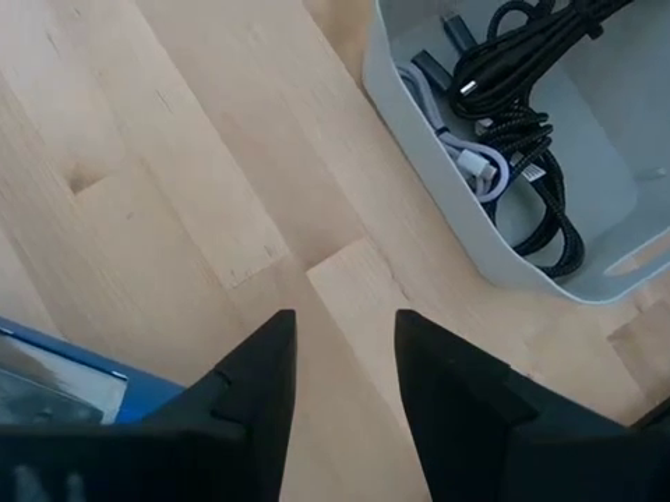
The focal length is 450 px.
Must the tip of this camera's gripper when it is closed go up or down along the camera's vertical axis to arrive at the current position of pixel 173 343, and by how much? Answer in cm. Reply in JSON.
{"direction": "down", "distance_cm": 3.7}

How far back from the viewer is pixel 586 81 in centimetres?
30.7

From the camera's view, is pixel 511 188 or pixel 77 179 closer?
pixel 77 179

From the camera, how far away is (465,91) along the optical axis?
285mm

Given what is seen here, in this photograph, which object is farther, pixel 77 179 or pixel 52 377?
pixel 77 179

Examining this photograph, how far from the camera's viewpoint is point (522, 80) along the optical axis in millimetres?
277

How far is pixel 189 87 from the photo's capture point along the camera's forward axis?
0.285m

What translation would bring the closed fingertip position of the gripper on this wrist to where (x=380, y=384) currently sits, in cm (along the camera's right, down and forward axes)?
(2.3, 6.3, 16.8)

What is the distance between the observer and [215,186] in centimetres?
28.0

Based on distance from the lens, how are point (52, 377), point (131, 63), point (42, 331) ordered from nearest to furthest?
point (52, 377) < point (42, 331) < point (131, 63)

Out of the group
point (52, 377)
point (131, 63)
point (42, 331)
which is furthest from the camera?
point (131, 63)

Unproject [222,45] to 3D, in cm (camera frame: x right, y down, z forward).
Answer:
(-7.4, -13.4, 29.1)

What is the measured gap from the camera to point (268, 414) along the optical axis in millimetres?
64

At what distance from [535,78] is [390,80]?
0.094 m

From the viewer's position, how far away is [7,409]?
21.8 centimetres

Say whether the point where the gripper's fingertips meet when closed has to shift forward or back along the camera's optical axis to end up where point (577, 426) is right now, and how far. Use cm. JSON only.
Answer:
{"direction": "back", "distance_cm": 5.1}

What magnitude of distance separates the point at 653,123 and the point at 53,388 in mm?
375

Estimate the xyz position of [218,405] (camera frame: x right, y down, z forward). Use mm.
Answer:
(-16, 21, 60)

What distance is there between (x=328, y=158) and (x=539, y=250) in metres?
0.147

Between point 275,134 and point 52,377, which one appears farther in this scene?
point 275,134

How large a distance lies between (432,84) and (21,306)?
0.953ft

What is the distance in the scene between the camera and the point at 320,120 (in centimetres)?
29.3

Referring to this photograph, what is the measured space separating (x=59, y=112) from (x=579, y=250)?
334mm

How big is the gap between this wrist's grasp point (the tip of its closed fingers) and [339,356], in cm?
17.4

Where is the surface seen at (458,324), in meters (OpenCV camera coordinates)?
(0.077, 0.046, 0.289)

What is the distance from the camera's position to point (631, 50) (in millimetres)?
273

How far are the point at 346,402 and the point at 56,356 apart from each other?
0.166 metres
